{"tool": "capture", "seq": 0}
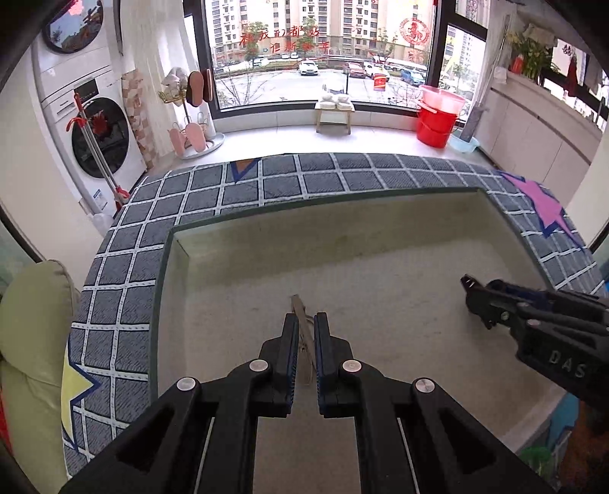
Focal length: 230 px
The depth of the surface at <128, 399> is 4.2 inches.
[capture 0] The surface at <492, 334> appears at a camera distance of 5.0 inches.
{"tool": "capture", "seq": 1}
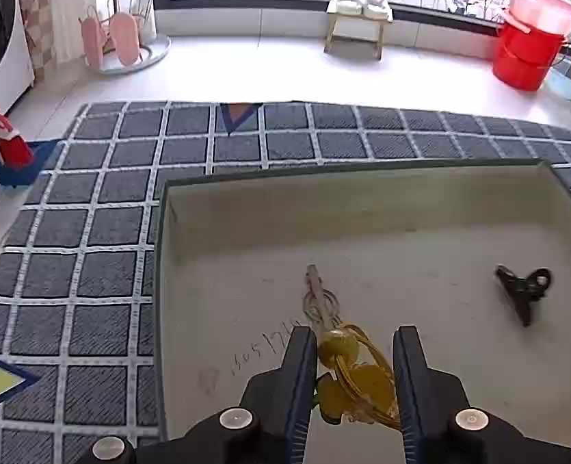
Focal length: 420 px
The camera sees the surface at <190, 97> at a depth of 55.8 inches.
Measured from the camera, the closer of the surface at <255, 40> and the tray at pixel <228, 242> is the tray at pixel <228, 242>.
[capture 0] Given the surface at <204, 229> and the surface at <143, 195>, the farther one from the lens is the surface at <143, 195>.
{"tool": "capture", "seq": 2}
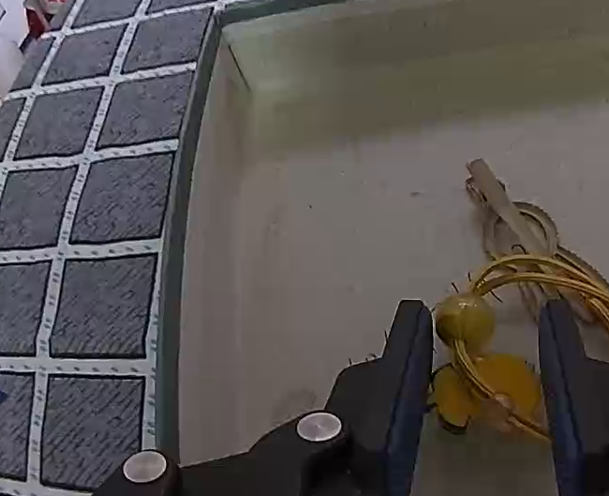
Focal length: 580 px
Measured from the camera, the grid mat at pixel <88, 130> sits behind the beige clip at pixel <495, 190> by 2.5 inches.
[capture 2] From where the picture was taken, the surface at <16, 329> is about 7.0 inches away.
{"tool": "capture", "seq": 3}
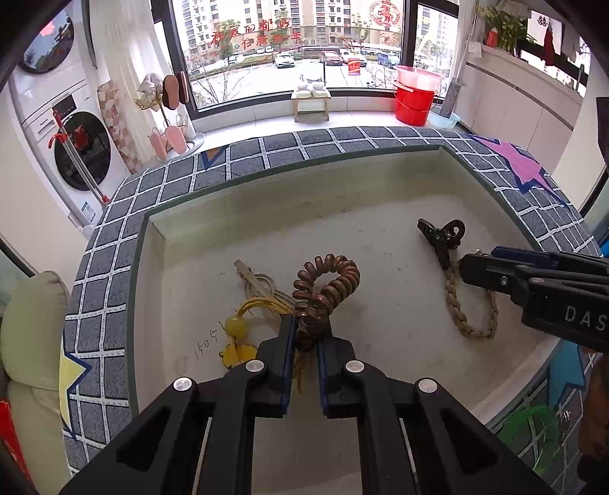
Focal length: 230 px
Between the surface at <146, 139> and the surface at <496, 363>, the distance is 76.1 inches.
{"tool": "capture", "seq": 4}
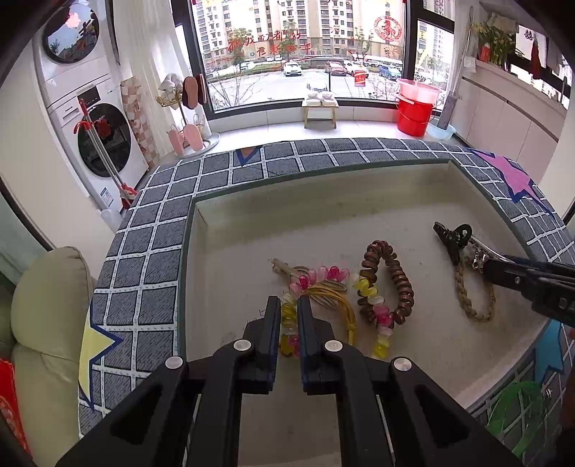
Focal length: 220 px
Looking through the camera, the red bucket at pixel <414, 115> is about 51.3 inches away.
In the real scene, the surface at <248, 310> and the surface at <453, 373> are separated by 6.0 inches, point to point.
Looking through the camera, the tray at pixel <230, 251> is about 7.1 inches away.
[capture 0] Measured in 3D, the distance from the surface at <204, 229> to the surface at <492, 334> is 9.0 inches.
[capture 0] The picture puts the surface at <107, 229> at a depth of 30.0 inches.
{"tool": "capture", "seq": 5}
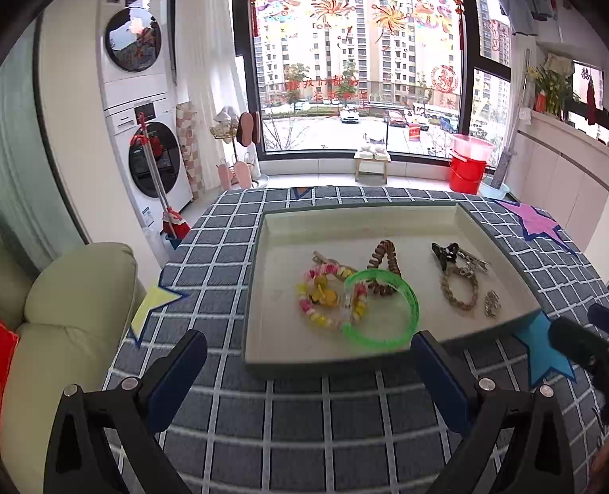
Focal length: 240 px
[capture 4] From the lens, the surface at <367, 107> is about 60.4 inches away.
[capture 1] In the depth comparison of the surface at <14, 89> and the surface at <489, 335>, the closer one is the surface at <489, 335>.
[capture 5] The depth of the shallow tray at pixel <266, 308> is 8.9 inches.
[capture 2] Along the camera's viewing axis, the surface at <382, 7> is 6.6 inches out.
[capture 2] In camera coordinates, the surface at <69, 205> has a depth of 7.8 inches.
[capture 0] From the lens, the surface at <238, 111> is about 58.8 inches away.
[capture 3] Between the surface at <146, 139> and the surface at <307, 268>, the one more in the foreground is the surface at <307, 268>.
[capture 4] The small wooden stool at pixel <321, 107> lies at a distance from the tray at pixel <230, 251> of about 64.2 inches.
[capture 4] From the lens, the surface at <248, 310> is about 5.8 inches away.
